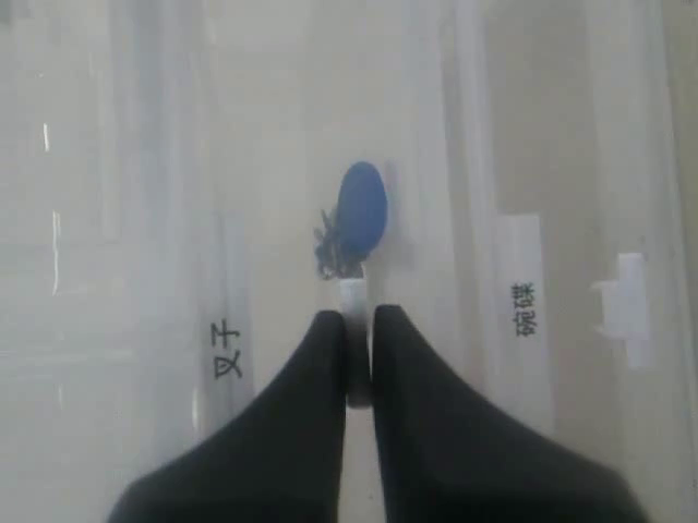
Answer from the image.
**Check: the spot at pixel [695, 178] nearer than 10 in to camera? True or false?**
true

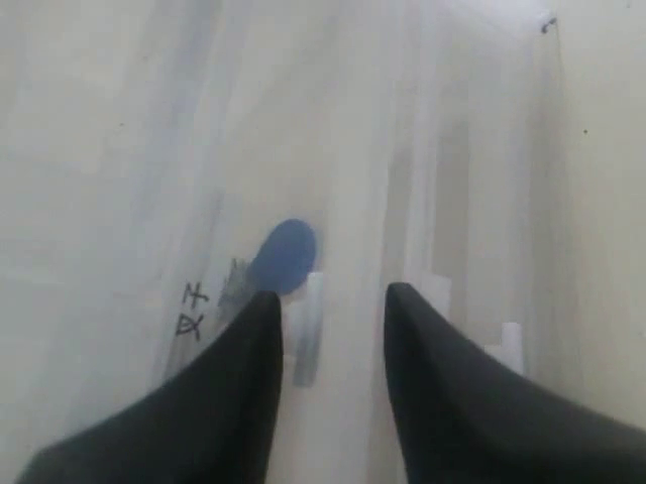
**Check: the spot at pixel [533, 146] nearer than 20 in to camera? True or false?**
true

